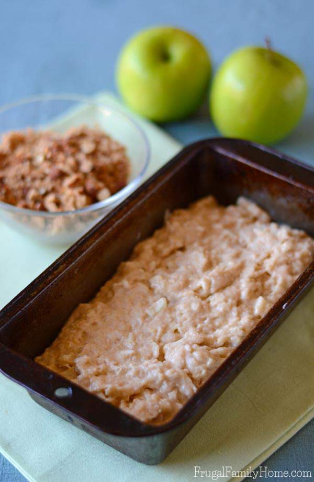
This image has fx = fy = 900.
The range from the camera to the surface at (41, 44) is 81 cm.
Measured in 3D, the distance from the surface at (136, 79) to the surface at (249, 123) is 9 cm.
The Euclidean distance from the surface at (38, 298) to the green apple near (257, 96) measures 24 cm.
